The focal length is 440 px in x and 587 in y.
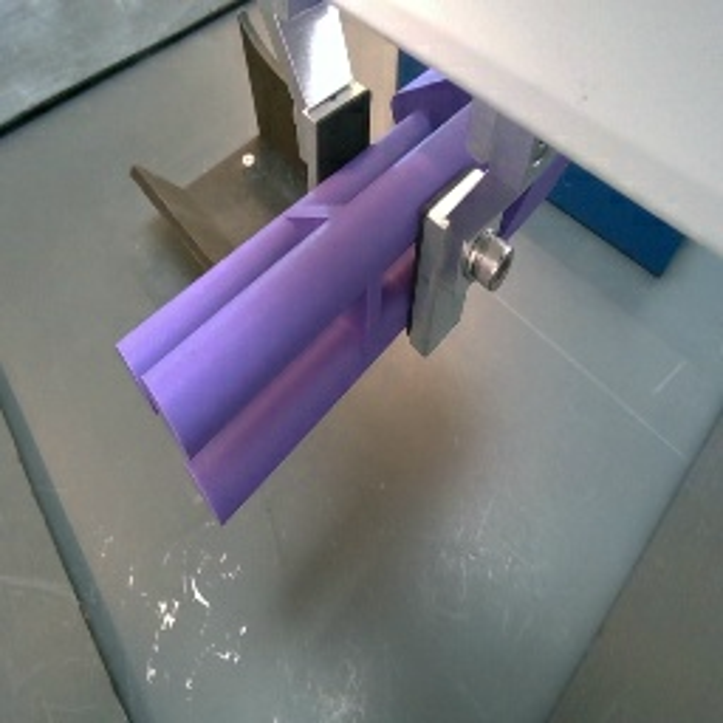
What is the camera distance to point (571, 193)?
294 millimetres

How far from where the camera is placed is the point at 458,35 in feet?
0.238

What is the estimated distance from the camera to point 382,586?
203mm

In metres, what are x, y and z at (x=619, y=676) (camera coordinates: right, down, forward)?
(0.101, 0.089, 0.166)

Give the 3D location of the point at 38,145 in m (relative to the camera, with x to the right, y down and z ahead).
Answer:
(-0.266, -0.139, 0.369)

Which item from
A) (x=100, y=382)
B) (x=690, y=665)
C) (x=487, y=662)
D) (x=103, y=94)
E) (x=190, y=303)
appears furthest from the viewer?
(x=103, y=94)

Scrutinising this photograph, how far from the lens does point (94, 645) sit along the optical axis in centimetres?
18.7

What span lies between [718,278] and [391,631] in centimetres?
26.0

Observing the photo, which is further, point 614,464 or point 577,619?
point 614,464

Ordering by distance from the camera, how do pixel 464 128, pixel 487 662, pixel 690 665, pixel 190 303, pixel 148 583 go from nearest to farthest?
pixel 190 303
pixel 464 128
pixel 690 665
pixel 487 662
pixel 148 583

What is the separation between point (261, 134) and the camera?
34.5 centimetres

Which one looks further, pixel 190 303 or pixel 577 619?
pixel 577 619

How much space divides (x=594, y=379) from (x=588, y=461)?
0.132ft

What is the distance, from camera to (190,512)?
222 mm

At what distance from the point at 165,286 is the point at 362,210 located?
220mm

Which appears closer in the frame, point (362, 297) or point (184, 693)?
point (362, 297)

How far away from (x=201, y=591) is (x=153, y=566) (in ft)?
0.089

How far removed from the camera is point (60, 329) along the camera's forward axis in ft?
0.920

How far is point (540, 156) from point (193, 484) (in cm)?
19.7

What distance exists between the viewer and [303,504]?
222 millimetres

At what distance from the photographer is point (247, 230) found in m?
0.301

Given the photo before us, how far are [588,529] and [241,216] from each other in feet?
0.832

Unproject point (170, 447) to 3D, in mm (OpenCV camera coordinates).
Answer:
(-99, 34, 239)
